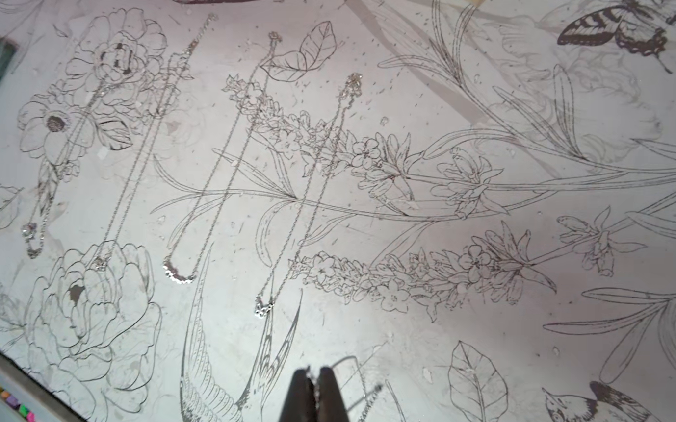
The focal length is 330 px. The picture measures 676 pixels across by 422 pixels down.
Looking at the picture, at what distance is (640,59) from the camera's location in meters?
0.230

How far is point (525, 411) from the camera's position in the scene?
210 millimetres

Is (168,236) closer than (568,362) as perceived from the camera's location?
No

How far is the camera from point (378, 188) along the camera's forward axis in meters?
0.241

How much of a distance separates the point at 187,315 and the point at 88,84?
22.9cm

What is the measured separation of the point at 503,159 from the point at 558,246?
61mm

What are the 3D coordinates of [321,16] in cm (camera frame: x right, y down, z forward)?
(-1.5, -15.0, 26.8)

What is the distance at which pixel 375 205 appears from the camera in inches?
9.45

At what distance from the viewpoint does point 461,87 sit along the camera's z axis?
244 mm

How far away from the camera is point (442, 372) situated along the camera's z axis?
0.718 ft

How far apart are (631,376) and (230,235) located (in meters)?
0.264

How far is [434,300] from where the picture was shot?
226 mm

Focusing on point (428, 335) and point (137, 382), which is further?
point (137, 382)

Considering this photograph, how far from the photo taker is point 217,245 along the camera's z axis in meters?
0.252

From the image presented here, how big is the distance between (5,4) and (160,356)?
398mm

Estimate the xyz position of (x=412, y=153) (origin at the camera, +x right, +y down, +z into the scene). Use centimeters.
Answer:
(5.2, -3.9, 24.2)

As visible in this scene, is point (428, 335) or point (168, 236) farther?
point (168, 236)

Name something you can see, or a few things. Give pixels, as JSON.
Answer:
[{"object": "fine chain", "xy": [366, 403]}]
